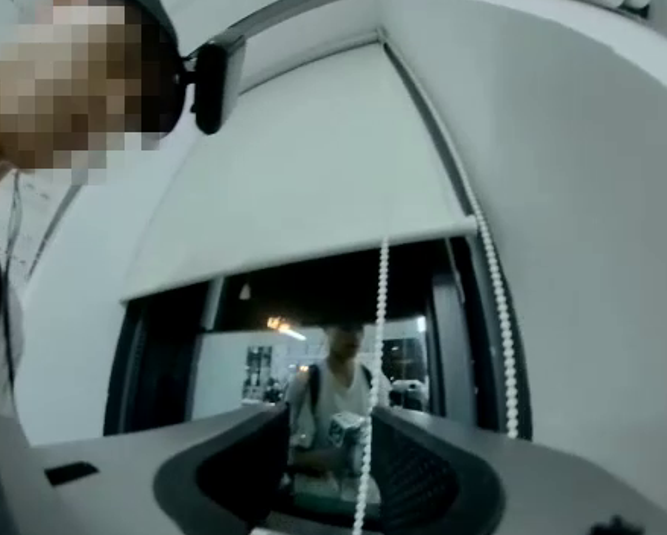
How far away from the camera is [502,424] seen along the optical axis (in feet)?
0.532

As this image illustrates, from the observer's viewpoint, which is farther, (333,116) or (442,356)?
(333,116)

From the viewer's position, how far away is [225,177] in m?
0.498

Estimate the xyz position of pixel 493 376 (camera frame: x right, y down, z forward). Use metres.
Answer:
(0.163, 0.107, 0.190)

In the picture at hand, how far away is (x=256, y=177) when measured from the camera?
0.446 metres

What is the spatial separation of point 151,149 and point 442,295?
2.781ft

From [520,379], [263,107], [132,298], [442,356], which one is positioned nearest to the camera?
[520,379]

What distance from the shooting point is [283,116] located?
563 mm

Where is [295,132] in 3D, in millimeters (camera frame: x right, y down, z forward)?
(-85, -308, 487)

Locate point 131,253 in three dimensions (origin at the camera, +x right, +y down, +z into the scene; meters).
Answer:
(-0.522, -0.049, 0.484)

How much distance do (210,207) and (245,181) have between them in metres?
0.093

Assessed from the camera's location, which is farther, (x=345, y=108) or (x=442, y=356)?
(x=345, y=108)

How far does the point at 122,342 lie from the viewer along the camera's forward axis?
1.354ft

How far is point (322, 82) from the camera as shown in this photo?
61.1 centimetres

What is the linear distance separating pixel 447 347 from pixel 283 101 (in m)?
0.776

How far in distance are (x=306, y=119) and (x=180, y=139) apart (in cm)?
49.5

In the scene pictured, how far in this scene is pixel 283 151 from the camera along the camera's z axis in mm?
462

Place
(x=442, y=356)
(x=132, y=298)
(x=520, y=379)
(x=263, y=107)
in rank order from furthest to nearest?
(x=263, y=107), (x=132, y=298), (x=442, y=356), (x=520, y=379)

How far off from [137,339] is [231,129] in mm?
664

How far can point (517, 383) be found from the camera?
6.89 inches

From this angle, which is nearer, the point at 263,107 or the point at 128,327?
the point at 128,327

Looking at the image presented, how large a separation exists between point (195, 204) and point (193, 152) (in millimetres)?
353

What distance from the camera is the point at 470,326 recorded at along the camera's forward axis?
0.833ft
